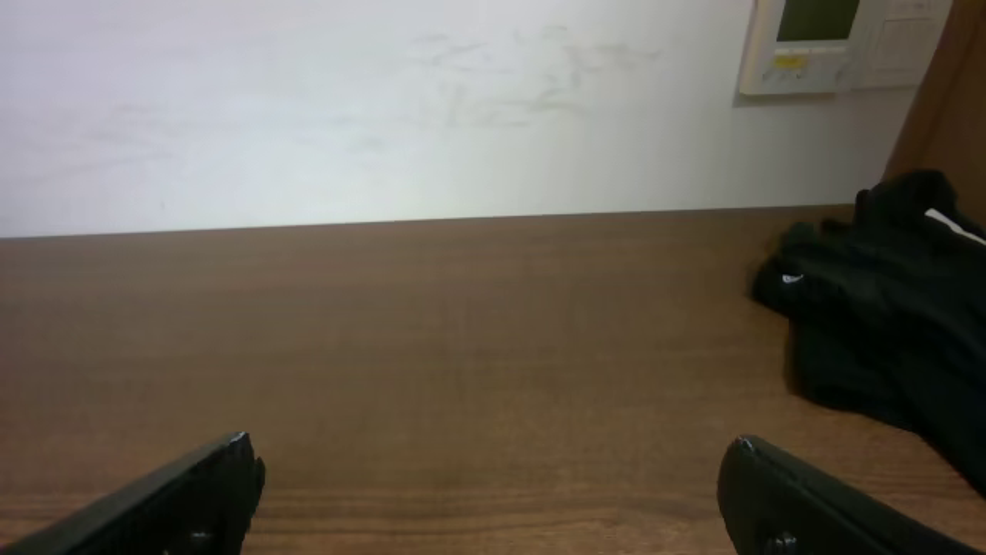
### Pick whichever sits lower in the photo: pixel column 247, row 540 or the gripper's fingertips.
pixel column 247, row 540

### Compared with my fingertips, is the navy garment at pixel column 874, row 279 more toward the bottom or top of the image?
top

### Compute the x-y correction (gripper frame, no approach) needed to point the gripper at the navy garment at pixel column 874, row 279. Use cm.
right by 31.4 / down by 10.0

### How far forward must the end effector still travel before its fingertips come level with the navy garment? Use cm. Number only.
29.9

